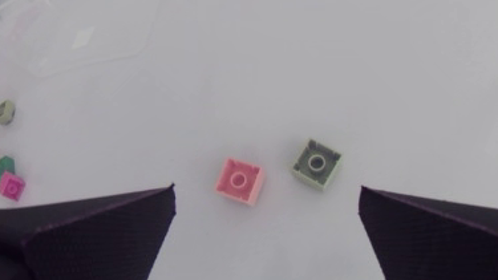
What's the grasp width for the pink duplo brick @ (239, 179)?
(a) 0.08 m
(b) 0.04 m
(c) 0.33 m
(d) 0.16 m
(b) 0.04 m

